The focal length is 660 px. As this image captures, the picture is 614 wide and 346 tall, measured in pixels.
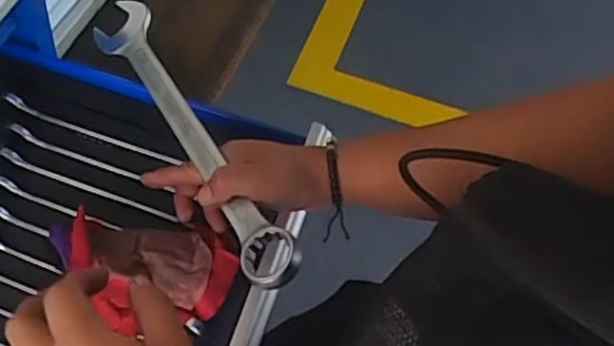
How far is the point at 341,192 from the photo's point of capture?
55.1 centimetres

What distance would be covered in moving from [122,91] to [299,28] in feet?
4.524

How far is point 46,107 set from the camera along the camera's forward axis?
63.3 cm

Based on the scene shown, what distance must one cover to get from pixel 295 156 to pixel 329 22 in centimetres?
142.8

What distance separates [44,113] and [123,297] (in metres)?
0.224

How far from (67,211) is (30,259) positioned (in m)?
0.056

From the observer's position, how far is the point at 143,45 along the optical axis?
607 mm

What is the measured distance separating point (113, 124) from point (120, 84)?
0.054 metres

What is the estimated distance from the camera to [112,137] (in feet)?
2.078

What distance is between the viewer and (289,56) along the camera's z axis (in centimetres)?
186.9

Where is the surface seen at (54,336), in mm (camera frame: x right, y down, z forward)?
(-133, 87, 334)

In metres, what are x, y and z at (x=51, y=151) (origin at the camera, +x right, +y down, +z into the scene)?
(-0.251, -0.021, 0.613)

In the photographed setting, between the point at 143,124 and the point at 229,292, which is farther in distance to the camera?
the point at 143,124

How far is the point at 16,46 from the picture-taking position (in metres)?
0.659

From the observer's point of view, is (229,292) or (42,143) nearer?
(229,292)

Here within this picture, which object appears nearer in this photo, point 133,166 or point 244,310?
point 244,310

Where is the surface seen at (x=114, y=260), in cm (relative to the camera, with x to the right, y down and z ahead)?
(-15.5, 7.1, 51.4)

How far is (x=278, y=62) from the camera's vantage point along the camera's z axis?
184.7 centimetres

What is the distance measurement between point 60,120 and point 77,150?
0.130 ft

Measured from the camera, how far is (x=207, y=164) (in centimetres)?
53.3

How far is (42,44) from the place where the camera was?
26.73 inches
